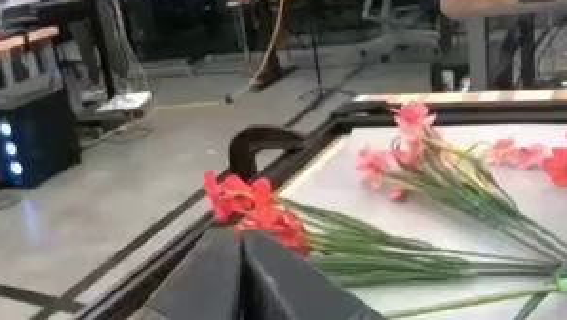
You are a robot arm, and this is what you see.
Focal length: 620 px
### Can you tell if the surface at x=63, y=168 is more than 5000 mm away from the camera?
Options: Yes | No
No

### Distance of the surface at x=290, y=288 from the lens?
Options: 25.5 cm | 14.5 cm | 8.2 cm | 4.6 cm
8.2 cm

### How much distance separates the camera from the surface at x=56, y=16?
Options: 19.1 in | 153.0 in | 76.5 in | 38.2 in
153.0 in

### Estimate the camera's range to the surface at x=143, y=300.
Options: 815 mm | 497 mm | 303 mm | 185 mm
497 mm

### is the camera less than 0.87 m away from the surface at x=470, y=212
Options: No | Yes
Yes

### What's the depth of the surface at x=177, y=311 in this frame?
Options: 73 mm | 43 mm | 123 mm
73 mm

